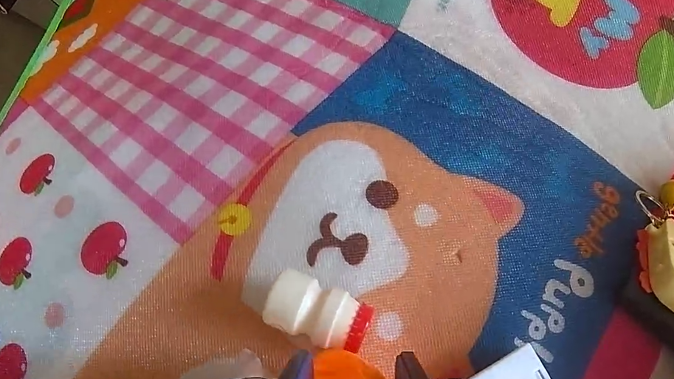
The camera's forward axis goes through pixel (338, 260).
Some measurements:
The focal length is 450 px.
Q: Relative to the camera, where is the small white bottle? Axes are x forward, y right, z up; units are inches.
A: 7.1, -0.3, -1.0
